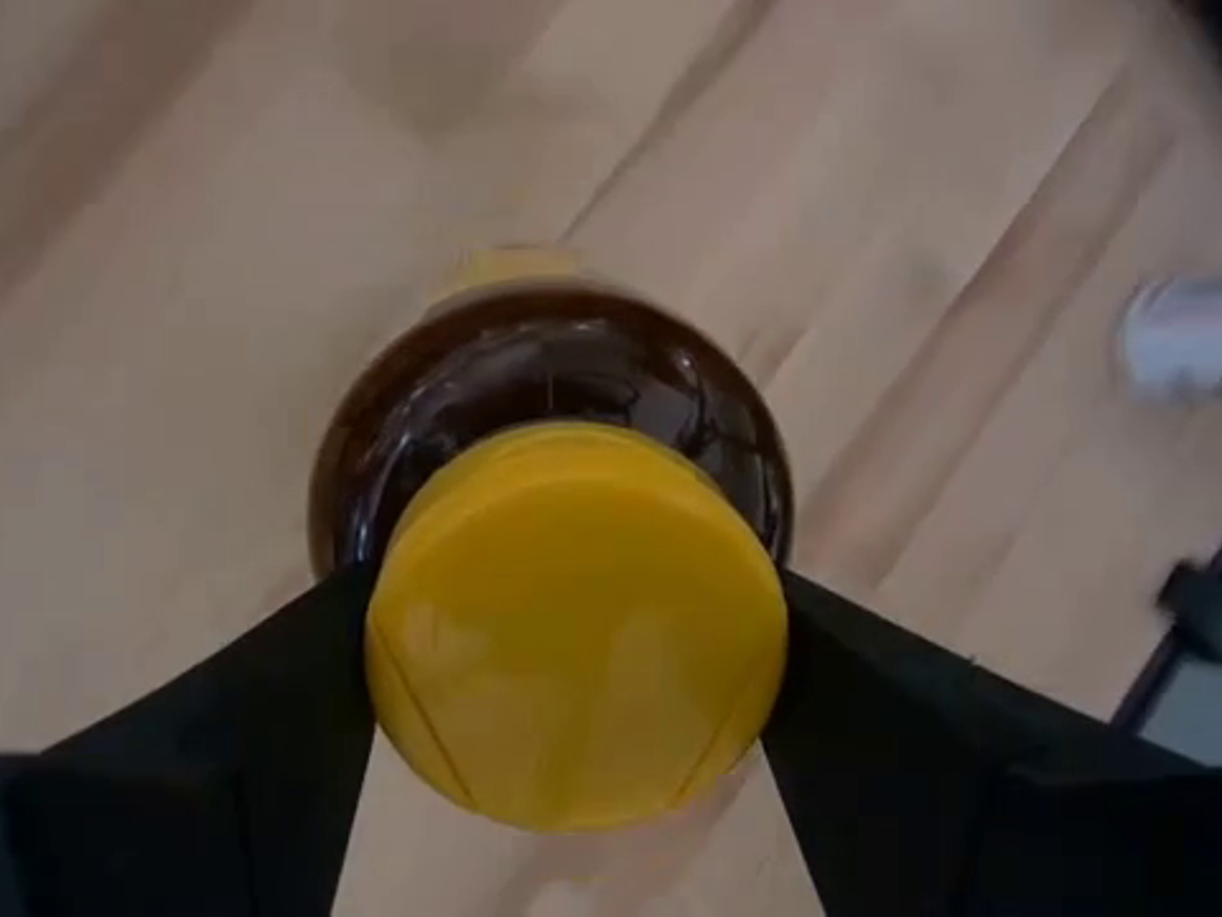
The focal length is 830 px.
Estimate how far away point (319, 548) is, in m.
0.12
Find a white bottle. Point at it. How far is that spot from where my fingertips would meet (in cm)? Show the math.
Where the fingertips would meet: at (573, 611), depth ~ 11.0 cm
White bottle: at (1213, 332), depth ~ 31.6 cm
Forward = object depth - fingertip depth = 31.6 - 11.0 = 20.6 cm
Right of the fingertips ~ 26.8 cm
Down from the fingertips ~ -7.1 cm
Straight-line distance = sqrt(forward**2 + right**2 + down**2) = sqrt(20.6**2 + 26.8**2 + (-7.1)**2) = 34.5 cm
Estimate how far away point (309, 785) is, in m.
0.07
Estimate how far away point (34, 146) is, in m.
0.22
